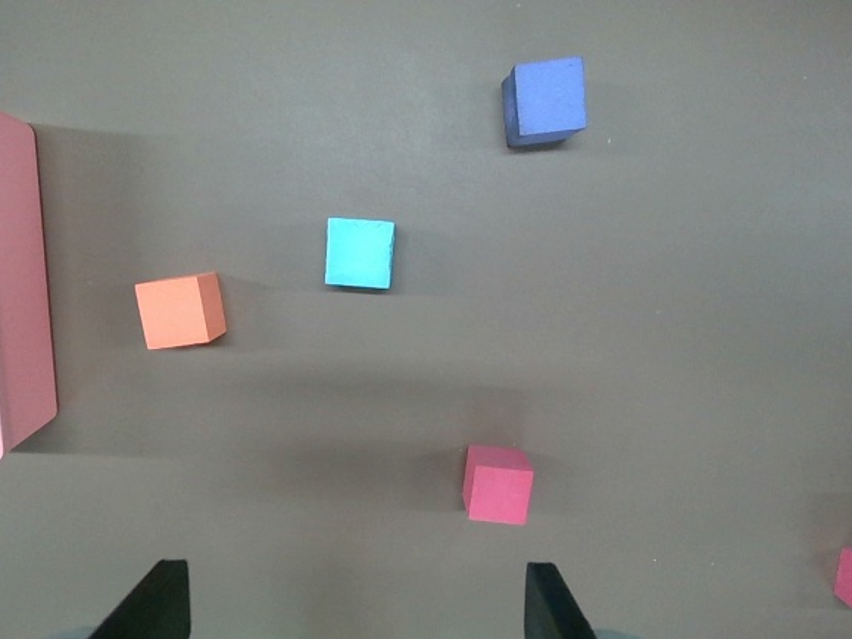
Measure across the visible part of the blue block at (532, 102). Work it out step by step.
Real size ≈ 7.0 cm
Edge pixels: (504, 106), (584, 97)
Size in pixels = √((584 - 504)² + (106 - 97)²) = 81 px
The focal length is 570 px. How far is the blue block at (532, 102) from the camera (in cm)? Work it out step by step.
Depth = focal length · real size / size in pixels = 570 · 7.0 / 81 = 49.3 cm
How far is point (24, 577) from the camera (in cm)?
65.4
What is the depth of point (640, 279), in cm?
58.2
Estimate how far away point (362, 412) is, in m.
0.612
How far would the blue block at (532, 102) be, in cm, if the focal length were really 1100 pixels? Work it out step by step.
Depth = focal length · real size / size in pixels = 1100 · 7.0 / 81 = 95.1 cm
